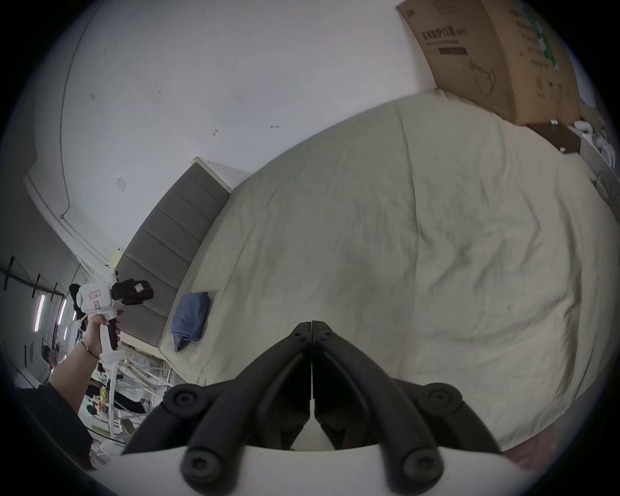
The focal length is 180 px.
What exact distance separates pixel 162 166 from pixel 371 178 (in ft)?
5.207

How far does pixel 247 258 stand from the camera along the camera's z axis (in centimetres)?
50.4

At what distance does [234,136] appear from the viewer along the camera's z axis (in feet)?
3.044

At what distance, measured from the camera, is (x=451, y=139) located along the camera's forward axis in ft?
1.015

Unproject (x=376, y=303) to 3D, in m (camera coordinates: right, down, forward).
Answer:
(0.092, 0.077, 0.236)

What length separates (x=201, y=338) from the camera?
42.5 centimetres

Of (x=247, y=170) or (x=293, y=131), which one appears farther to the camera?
(x=247, y=170)

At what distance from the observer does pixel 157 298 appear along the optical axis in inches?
25.89

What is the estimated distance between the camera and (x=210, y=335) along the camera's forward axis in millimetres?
410

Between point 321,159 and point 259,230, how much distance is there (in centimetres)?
33.6

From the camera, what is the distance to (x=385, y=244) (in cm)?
28.1

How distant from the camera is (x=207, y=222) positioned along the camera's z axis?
1.014 metres

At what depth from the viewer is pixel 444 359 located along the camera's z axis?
0.145m

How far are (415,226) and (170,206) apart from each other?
3.663ft

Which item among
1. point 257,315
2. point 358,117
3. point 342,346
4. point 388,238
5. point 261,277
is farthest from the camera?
point 358,117

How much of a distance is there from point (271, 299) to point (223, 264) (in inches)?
12.42

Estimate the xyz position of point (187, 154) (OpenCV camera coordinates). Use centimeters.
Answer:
(-87.7, -67.2, 101.7)

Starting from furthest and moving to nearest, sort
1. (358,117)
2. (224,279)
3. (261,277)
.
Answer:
(358,117)
(224,279)
(261,277)

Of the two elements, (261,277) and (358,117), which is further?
(358,117)

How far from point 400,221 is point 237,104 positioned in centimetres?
105.3

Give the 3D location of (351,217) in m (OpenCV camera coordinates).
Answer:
(0.084, -0.062, 0.358)

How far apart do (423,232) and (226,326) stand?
457 mm

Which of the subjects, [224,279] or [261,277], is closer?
[261,277]
